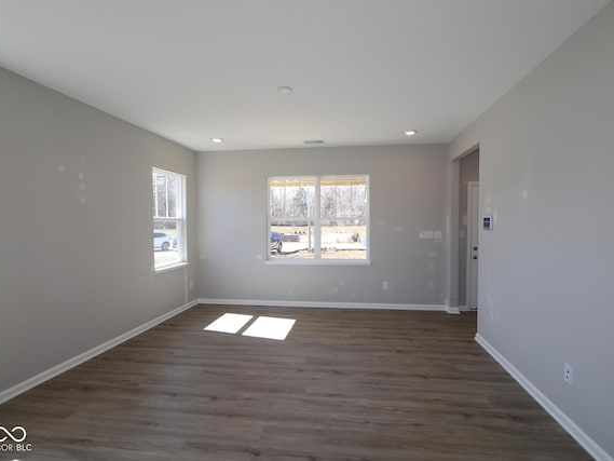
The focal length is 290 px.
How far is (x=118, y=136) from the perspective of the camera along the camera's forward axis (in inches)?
135

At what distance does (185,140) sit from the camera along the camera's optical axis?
173 inches

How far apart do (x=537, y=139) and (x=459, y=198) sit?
2.25 metres

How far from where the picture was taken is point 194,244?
5.02 metres

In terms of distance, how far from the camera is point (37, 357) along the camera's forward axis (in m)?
2.60

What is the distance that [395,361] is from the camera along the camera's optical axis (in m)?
2.88

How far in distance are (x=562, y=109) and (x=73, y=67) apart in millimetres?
3567

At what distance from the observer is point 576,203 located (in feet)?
5.80

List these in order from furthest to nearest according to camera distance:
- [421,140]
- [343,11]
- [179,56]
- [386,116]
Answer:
[421,140] → [386,116] → [179,56] → [343,11]

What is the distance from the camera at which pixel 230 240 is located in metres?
4.99

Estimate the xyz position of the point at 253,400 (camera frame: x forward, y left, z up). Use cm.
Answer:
(231, 41, -132)

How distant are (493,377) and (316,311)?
252cm

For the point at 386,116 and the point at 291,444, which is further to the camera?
the point at 386,116

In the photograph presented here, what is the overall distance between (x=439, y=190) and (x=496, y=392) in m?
2.93

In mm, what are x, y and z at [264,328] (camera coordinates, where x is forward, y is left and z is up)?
(3853, 538, -1281)

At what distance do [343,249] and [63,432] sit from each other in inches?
147

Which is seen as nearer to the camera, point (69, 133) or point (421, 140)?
point (69, 133)

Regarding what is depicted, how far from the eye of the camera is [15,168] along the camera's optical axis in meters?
2.44

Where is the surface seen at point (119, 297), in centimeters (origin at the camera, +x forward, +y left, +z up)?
(346, 213, -77)

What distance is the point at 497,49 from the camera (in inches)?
76.7

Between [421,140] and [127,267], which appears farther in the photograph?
[421,140]

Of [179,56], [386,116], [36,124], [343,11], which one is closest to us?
[343,11]

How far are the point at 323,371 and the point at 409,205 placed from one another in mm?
2877
